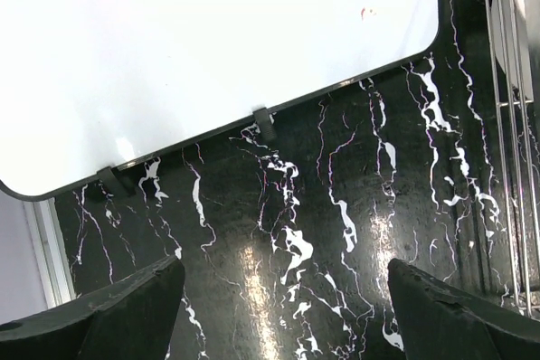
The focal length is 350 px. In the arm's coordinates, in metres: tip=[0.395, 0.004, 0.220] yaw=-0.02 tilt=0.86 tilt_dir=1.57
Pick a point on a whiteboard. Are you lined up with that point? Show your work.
Whiteboard: pixel (109, 81)
Spot straight below the gripper: (290, 238)
Error right in the picture ≈ -0.144 m
Error up in the picture ≈ 0.126 m
Picture right, in the arm's axes = (cos(yaw), sin(yaw)) = (cos(-0.02), sin(-0.02)) = (1.000, -0.020)
Picture up, in the arm's axes = (-sin(yaw), cos(yaw)) = (0.020, 1.000)
Move = error right × picture right + error up × picture up = -0.144 × (1.000, -0.020) + 0.126 × (0.020, 1.000) = (-0.141, 0.129) m
New position = tip + move = (0.395, 0.004) + (-0.141, 0.129) = (0.254, 0.133) m
Distance to move = √((-0.141)² + 0.129²) = 0.191 m
Lined up (within 0.02 m)? 0.191 ≥ 0.02, so no
